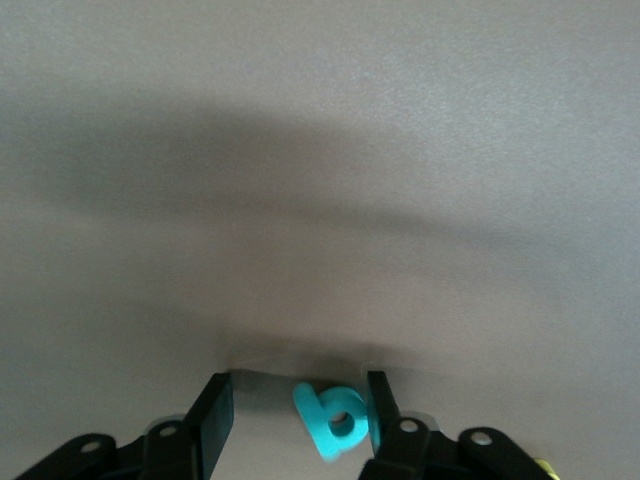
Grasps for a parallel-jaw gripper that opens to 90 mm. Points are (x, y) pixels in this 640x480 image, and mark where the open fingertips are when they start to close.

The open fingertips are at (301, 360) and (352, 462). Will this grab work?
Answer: No

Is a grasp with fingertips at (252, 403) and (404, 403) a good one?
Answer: Yes

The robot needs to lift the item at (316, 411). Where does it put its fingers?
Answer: [[270, 415], [386, 410]]

